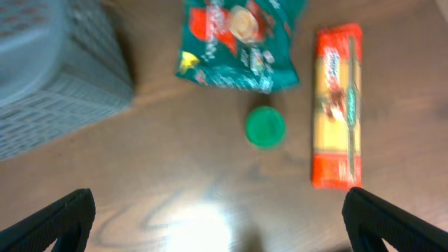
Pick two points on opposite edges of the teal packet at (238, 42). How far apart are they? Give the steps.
Actual size ≈ 20.2 cm
Edge pixels: (183, 39), (290, 46)
Apparent size = sqrt((290 - 183)^2 + (46 - 39)^2) = 107 px
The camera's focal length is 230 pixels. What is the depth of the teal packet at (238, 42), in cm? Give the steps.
Distance from the camera = focal length * actual size / apparent size = 230 * 20.2 / 107 = 43.4 cm
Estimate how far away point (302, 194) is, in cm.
43.4
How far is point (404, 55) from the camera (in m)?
0.45
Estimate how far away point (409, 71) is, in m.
0.45
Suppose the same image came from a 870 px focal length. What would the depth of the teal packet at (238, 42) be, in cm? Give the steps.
Distance from the camera = focal length * actual size / apparent size = 870 * 20.2 / 107 = 164.2 cm
